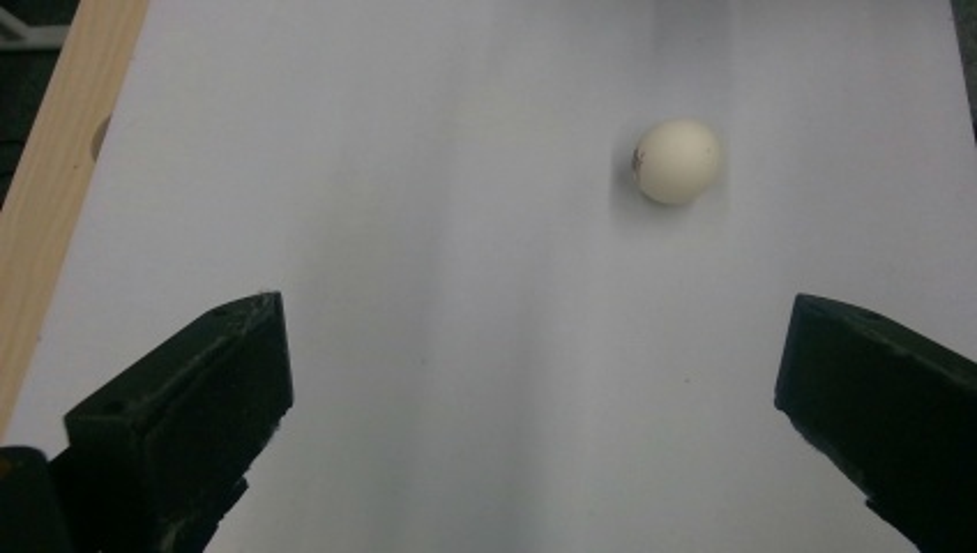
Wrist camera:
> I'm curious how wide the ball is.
4.0 cm
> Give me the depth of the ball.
22.6 cm
